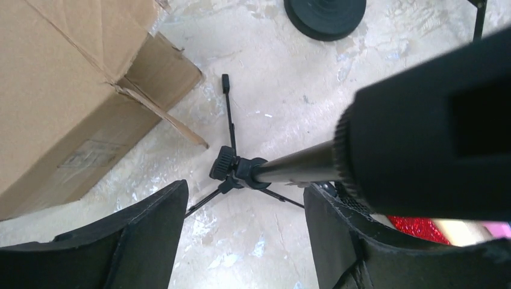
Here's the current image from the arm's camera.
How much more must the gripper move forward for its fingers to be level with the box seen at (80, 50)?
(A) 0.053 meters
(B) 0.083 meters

(B) 0.083 meters

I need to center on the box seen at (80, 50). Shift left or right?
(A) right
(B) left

(B) left

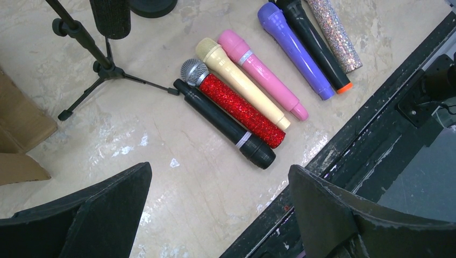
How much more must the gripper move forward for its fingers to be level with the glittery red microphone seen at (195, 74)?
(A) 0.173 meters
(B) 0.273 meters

(B) 0.273 meters

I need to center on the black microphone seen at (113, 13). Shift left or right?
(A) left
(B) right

(A) left

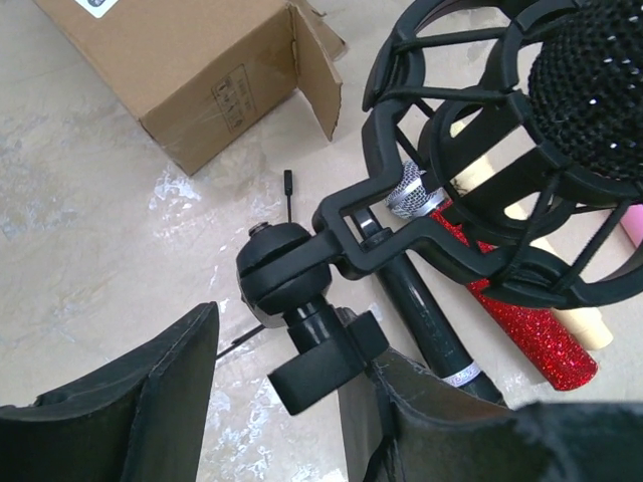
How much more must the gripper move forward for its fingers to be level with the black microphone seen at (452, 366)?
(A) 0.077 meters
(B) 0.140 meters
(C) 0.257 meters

(A) 0.077 meters

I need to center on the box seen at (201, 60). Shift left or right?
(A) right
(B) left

(B) left

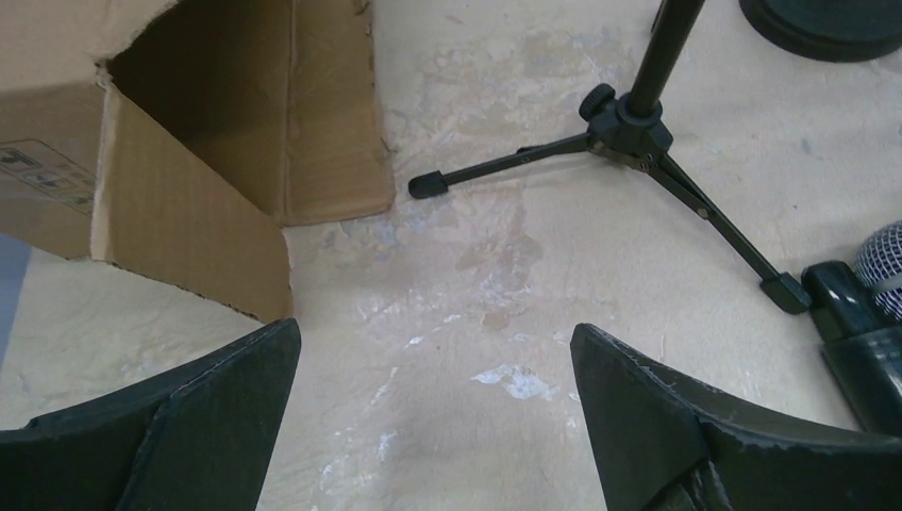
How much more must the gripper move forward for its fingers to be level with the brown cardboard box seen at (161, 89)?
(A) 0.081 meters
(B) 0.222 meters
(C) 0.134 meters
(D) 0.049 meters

(B) 0.222 meters

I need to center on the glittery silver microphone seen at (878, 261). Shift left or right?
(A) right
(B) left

(A) right

